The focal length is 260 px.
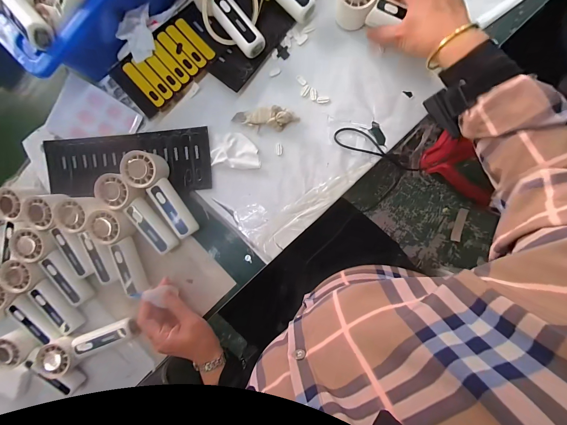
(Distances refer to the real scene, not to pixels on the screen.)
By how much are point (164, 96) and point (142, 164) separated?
12.8 cm

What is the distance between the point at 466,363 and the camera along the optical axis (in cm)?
16.8

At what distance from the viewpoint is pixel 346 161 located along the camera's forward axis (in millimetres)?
425

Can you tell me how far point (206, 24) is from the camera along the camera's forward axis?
41.1 centimetres

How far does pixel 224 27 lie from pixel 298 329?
460 millimetres

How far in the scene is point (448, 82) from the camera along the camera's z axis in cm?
33.1

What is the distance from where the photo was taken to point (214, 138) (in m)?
0.446

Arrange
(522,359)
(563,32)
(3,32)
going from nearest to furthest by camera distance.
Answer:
(522,359) → (3,32) → (563,32)

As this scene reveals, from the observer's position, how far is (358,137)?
42.2 centimetres

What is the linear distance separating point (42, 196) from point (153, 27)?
341 mm

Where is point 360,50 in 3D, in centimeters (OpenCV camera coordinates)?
(12.4, -26.2, 42.0)

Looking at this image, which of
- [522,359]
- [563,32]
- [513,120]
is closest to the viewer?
[522,359]

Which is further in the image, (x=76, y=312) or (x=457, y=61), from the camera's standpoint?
(x=76, y=312)

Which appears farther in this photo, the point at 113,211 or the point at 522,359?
the point at 113,211

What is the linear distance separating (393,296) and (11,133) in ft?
3.249

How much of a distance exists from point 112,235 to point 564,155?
595mm

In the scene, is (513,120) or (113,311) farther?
(113,311)

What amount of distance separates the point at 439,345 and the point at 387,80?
389 millimetres

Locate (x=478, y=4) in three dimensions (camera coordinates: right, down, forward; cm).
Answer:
(29.8, -31.8, 39.8)

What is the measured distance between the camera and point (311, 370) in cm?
24.8

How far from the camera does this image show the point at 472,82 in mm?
309

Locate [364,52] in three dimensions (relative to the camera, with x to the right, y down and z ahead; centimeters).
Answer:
(13.1, -25.8, 41.8)

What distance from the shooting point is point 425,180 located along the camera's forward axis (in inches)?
43.46
